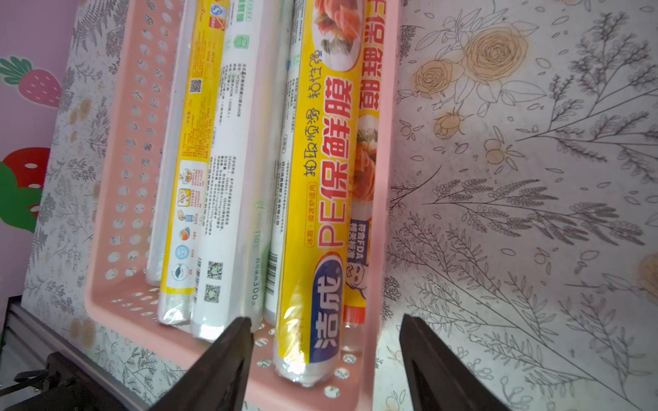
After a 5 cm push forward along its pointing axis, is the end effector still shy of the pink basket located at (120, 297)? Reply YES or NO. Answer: YES
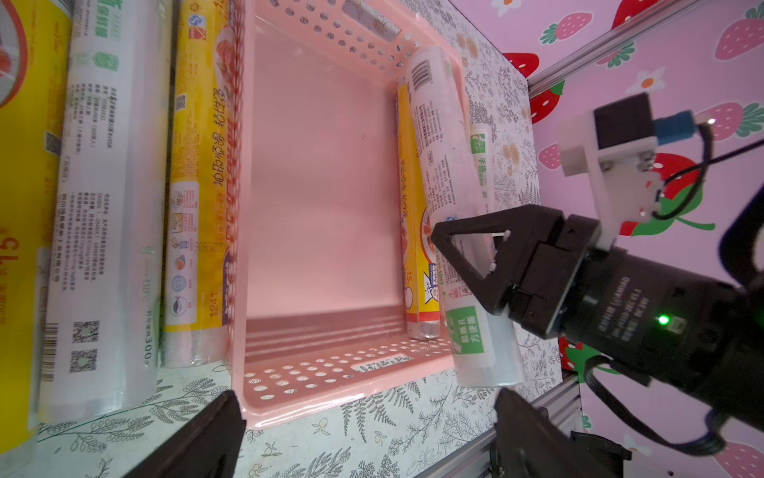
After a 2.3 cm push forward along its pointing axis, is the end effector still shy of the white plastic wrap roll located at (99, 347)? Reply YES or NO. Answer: YES
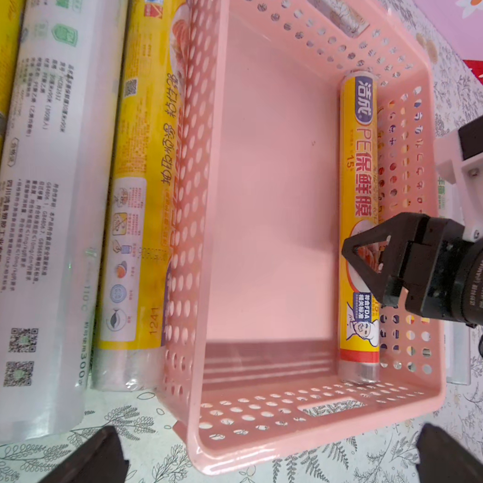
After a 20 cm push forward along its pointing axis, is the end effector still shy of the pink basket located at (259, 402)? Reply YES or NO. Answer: NO
